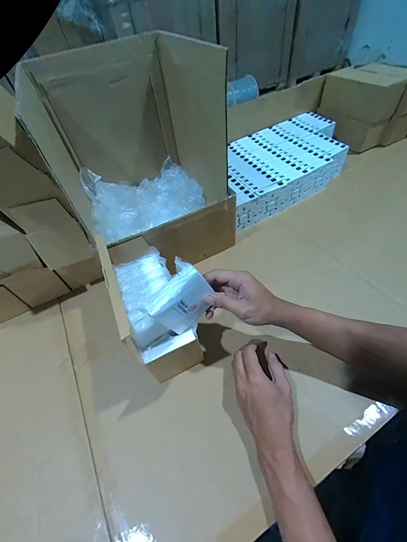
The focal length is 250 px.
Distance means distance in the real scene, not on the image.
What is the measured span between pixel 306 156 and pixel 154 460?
0.784 metres

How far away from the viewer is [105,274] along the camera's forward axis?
358 mm

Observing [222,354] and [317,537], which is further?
[222,354]

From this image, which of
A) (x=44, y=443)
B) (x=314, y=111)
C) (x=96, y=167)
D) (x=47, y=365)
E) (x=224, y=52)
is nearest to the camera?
(x=224, y=52)

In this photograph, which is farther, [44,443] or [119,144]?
[119,144]

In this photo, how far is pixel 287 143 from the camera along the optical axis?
75.1 cm

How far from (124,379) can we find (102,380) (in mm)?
43

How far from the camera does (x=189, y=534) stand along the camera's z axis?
1.044 feet

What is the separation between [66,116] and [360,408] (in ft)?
2.550

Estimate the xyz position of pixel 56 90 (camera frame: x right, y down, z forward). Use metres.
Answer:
(-0.295, -0.364, 0.493)

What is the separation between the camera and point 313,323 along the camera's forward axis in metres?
0.361

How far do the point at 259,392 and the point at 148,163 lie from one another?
621 mm

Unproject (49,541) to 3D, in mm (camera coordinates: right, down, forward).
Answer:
(-201, 354, 320)

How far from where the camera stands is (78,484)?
35.6cm

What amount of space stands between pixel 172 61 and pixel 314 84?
0.526m

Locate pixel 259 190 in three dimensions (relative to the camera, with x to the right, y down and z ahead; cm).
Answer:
(14.2, -20.7, 62.5)

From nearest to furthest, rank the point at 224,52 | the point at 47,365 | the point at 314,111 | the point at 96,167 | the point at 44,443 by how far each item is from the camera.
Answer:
1. the point at 224,52
2. the point at 44,443
3. the point at 47,365
4. the point at 96,167
5. the point at 314,111

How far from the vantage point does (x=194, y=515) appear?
0.332 meters

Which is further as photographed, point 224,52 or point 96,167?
point 96,167

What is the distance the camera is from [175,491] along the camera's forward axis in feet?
1.140

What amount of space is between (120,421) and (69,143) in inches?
22.98

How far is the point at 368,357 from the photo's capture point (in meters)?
0.360

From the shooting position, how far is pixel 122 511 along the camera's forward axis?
13.24 inches
